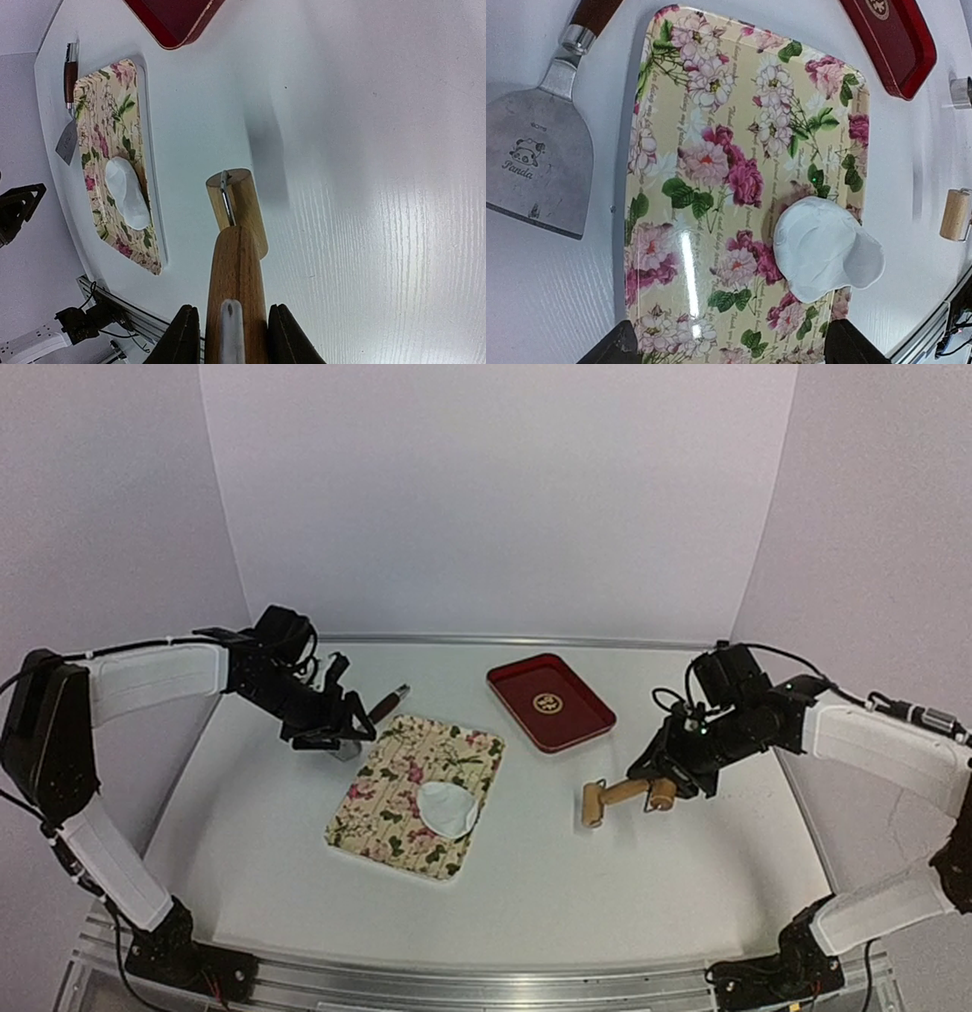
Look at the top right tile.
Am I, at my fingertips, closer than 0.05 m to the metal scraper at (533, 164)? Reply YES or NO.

NO

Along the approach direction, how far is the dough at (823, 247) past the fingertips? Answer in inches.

5.2

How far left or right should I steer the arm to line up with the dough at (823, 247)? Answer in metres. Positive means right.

0.072

